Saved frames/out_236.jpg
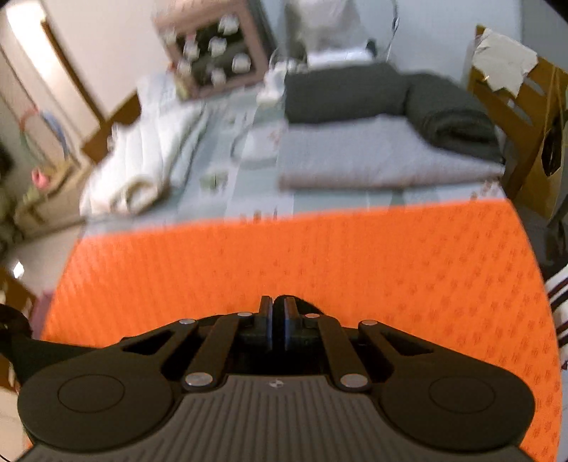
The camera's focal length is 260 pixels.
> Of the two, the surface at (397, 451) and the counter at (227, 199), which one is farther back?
That would be the counter at (227, 199).
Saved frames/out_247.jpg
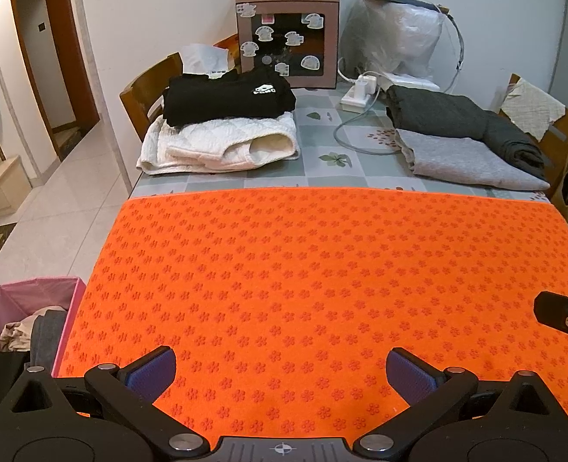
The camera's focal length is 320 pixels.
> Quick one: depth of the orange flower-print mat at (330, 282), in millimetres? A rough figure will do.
365 millimetres or so.
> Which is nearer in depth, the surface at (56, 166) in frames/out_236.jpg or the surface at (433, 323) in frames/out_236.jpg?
It's the surface at (433, 323) in frames/out_236.jpg.
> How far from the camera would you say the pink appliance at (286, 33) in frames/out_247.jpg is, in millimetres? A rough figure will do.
776 millimetres.
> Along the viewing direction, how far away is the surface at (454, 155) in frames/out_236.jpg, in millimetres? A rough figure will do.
Roughly 276 millimetres from the viewpoint.
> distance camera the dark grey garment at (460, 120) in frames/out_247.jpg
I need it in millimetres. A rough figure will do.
Maybe 568 millimetres.
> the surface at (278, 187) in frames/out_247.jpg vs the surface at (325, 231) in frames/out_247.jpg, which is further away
I'd go with the surface at (278, 187) in frames/out_247.jpg.
